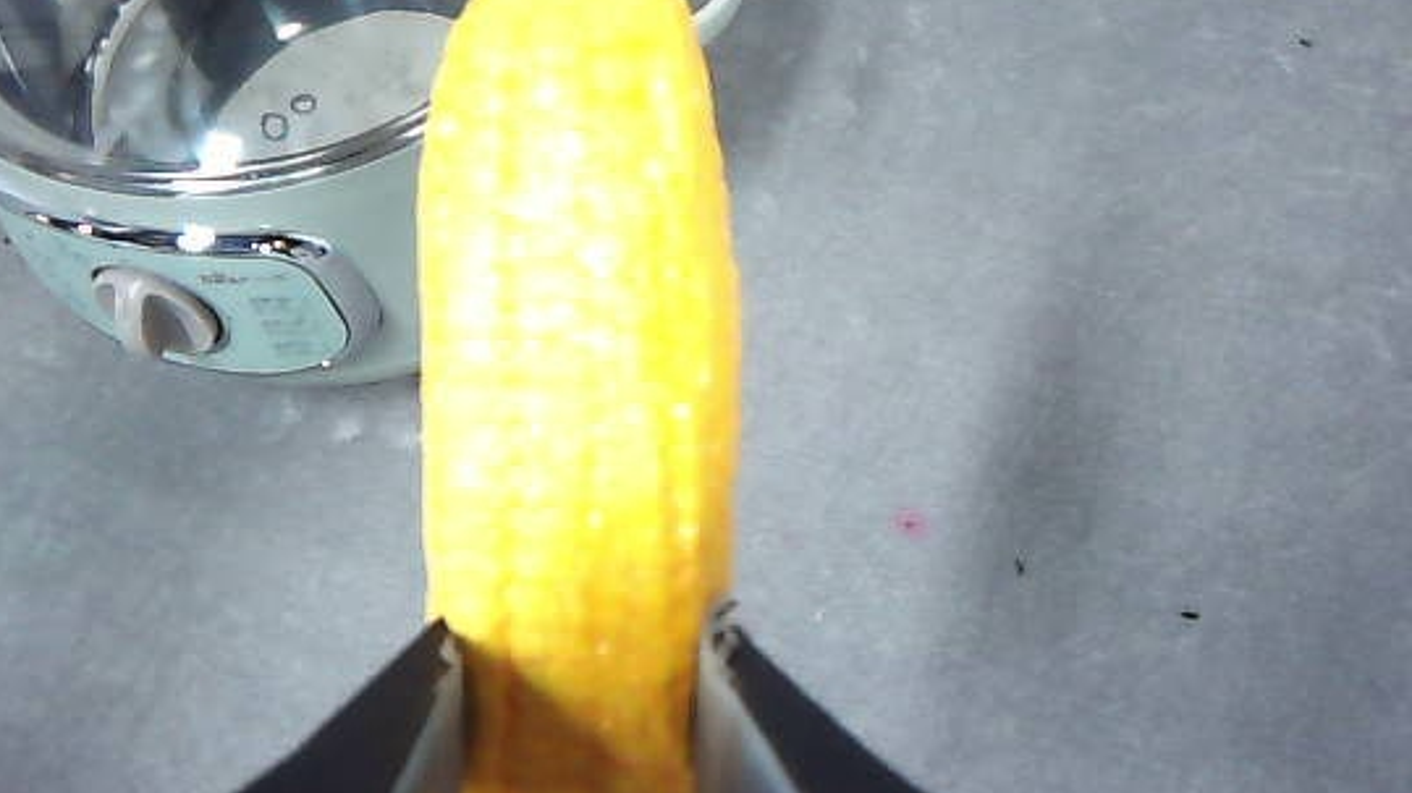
Viewing this image upside down (turned, not mirrored), which side of the corn is the lid on, left or right? right
Suppose something hits the knob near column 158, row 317 on the side opposite the corn. Does the knob move left or right in the image? right
With only the camera's flash lighting them and equally reflective surfaces, which should I tell someone will look dimmer, the knob or the corn? the knob
Would pulling the knob to the left bring it closer to the centre of the photo? no
After rotating the image 180 degrees, would the knob be shown higher than the lid? yes
